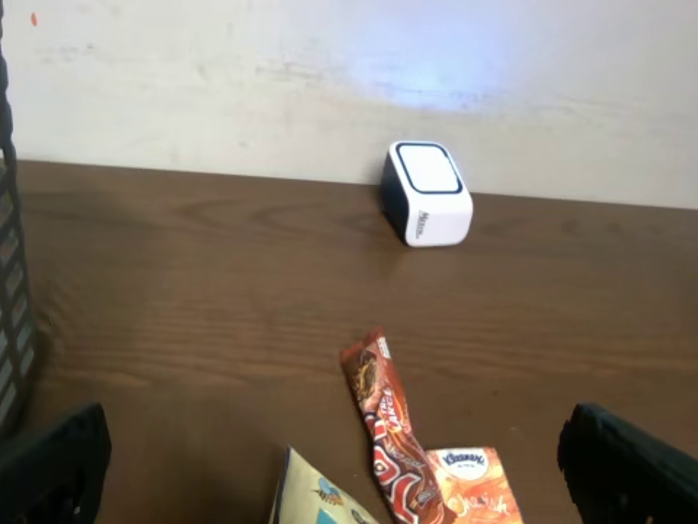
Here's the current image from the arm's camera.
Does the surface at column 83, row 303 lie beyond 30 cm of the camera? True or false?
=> true
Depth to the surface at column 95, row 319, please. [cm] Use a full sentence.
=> The range from the camera to the surface at column 95, row 319 is 39.3 cm.
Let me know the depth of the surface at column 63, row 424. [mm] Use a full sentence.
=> The z-distance from the camera to the surface at column 63, row 424 is 80 mm.
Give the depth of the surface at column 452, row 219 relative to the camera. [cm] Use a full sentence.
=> The depth of the surface at column 452, row 219 is 55.9 cm.
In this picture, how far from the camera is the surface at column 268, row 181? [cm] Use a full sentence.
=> The distance from the camera to the surface at column 268, row 181 is 63.2 cm.
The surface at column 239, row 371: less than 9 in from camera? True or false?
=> false
